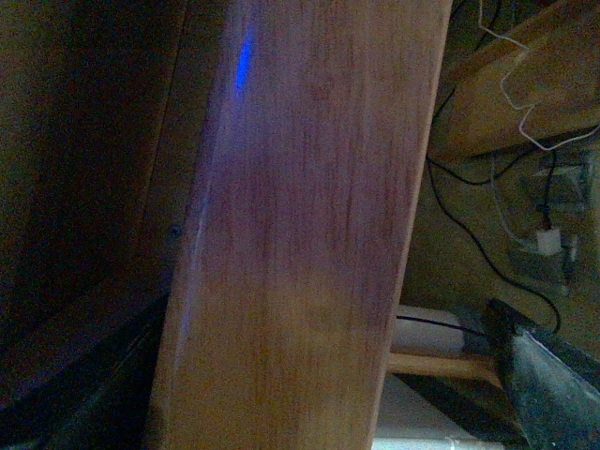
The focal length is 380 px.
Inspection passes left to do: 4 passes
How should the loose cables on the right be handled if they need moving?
Gently, without tugging

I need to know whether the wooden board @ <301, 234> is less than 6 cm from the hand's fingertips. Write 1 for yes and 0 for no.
1

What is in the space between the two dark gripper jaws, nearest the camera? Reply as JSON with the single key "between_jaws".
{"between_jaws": "wooden plank"}

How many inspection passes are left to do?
There are 4 passes left to do.

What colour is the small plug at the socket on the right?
White

